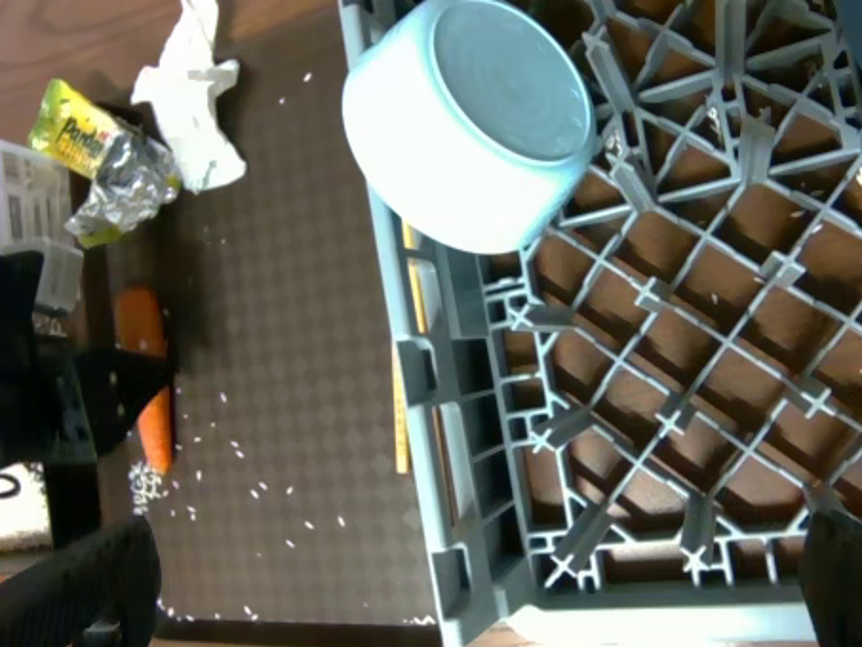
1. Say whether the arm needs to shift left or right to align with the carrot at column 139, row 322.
left
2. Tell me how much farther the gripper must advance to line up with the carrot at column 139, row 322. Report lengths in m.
0.337
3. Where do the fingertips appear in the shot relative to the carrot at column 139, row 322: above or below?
below
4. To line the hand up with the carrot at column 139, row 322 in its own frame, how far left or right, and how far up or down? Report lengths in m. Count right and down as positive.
(-0.254, 0.103)
